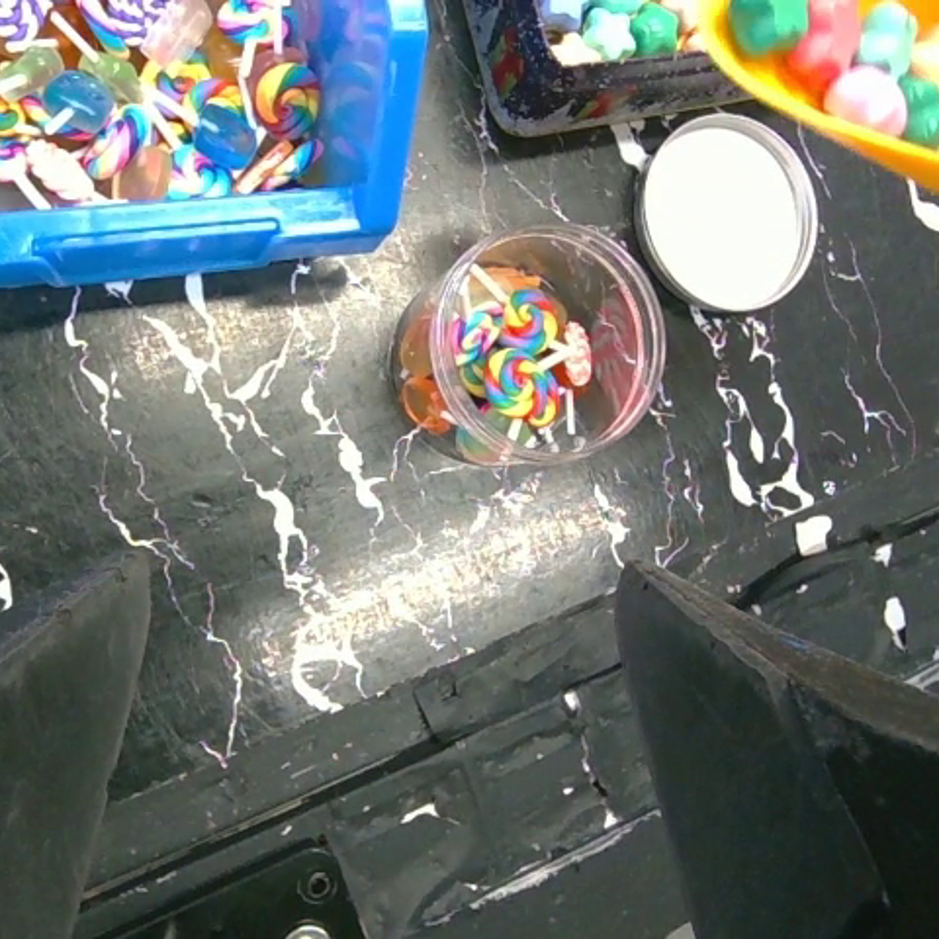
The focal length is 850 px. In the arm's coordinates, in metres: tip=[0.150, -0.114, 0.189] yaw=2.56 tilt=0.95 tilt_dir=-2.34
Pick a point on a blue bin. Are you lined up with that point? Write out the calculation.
Blue bin: pixel (149, 239)
Going straight down, the gripper lands at: (266, 544)
Error right in the picture ≈ -0.043 m
Error up in the picture ≈ 0.095 m
Picture right, in the arm's axes = (cos(yaw), sin(yaw)) = (cos(2.56), sin(2.56)) = (-0.836, 0.549)
Picture up, in the arm's axes = (-sin(yaw), cos(yaw)) = (-0.549, -0.836)
Move = error right × picture right + error up × picture up = -0.043 × (-0.836, 0.549) + 0.095 × (-0.549, -0.836) = (-0.016, -0.103) m
Target = tip + move = (0.150, -0.114) + (-0.016, -0.103) = (0.134, -0.217) m
Length of the move = √((-0.016)² + (-0.103)²) = 0.104 m
Lined up (within 0.02 m)? 0.104 ≥ 0.02, so no
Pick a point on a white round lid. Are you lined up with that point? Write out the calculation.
White round lid: pixel (726, 194)
Going straight down, the gripper lands at: (266, 544)
Error right in the picture ≈ 0.198 m
Error up in the picture ≈ 0.153 m
Picture right, in the arm's axes = (cos(yaw), sin(yaw)) = (cos(2.56), sin(2.56)) = (-0.836, 0.549)
Picture up, in the arm's axes = (-sin(yaw), cos(yaw)) = (-0.549, -0.836)
Move = error right × picture right + error up × picture up = 0.198 × (-0.836, 0.549) + 0.153 × (-0.549, -0.836) = (-0.250, -0.019) m
Target = tip + move = (0.150, -0.114) + (-0.250, -0.019) = (-0.100, -0.133) m
Length of the move = √((-0.250)² + (-0.019)²) = 0.251 m
Lined up (within 0.02 m)? 0.251 ≥ 0.02, so no
